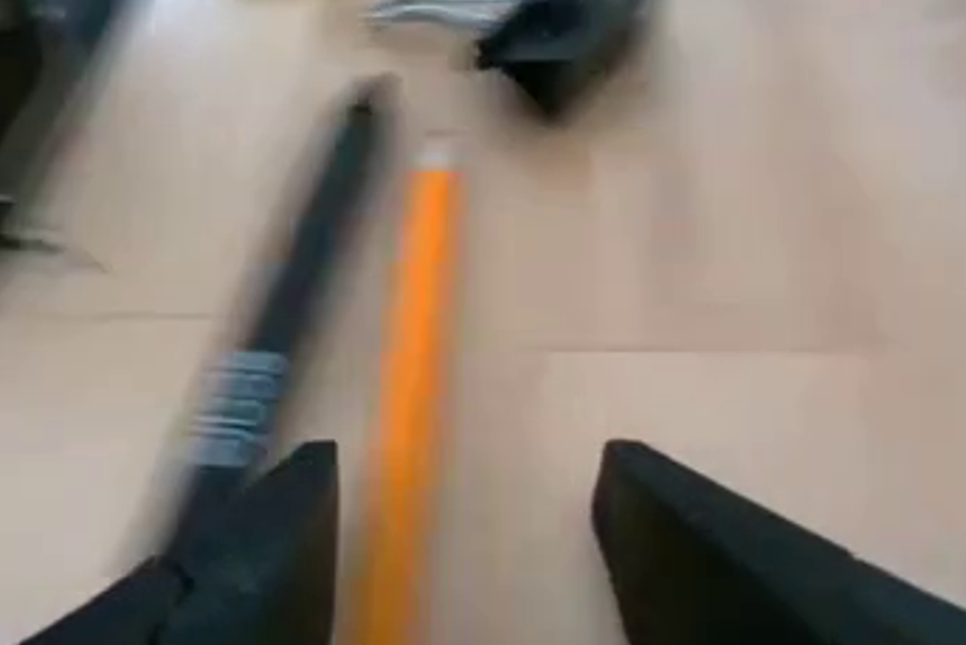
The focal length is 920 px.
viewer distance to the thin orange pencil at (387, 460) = 10.8 centimeters
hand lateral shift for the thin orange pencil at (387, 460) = left: 1.0 centimeters
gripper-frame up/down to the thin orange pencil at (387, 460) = up: 0.2 centimeters
